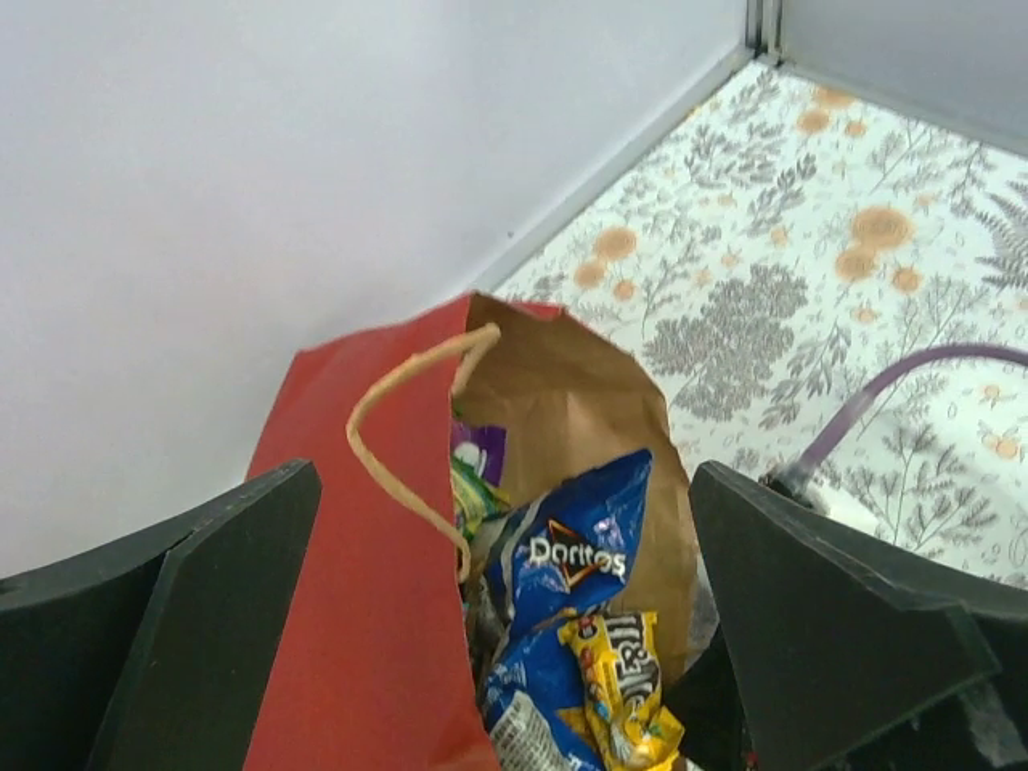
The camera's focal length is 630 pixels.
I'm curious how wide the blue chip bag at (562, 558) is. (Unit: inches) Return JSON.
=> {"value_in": 4.3}
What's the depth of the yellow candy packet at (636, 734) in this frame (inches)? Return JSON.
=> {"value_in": 12.9}
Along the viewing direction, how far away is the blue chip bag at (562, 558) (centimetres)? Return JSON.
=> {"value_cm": 36.7}
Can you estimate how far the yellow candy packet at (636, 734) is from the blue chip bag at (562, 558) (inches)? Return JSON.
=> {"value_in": 3.9}
